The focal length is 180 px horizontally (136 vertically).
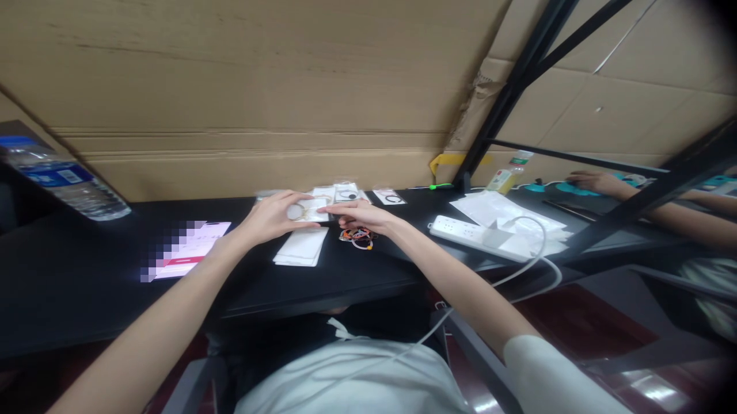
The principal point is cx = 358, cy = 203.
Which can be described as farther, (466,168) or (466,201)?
(466,168)

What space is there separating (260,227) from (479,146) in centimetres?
65.9

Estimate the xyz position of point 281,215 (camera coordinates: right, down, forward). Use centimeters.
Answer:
(-13.3, 2.8, 30.5)

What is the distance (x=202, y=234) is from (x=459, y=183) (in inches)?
29.86

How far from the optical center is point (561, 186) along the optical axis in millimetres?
670

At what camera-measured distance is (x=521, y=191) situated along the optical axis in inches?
27.05

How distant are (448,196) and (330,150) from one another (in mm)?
438

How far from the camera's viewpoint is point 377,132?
19.79 inches

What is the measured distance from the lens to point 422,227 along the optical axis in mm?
449

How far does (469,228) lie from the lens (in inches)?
15.84

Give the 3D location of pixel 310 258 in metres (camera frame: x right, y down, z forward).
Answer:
(-0.089, 0.135, 0.326)

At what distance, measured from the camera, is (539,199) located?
64.8cm

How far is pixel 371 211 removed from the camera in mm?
323

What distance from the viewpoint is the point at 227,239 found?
26.4 cm

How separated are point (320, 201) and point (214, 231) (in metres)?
0.246

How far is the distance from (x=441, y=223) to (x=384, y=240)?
0.147m

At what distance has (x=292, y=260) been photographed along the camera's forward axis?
1.043 feet

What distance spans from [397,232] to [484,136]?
505 mm

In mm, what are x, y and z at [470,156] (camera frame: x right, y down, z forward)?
(367, -200, 580)
